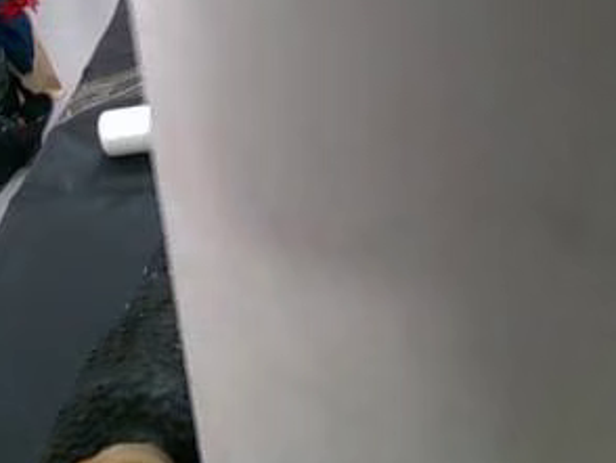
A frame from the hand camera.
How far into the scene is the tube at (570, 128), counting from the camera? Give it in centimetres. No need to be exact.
Roughly 4 centimetres from the viewpoint.

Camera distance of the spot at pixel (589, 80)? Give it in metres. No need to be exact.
It's 0.04 metres away.

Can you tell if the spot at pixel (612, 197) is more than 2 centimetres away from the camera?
yep

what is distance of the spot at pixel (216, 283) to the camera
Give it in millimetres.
Approximately 60 millimetres.

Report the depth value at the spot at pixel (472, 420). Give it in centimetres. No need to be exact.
5 centimetres.

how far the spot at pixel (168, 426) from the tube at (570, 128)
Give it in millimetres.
Roughly 44 millimetres.

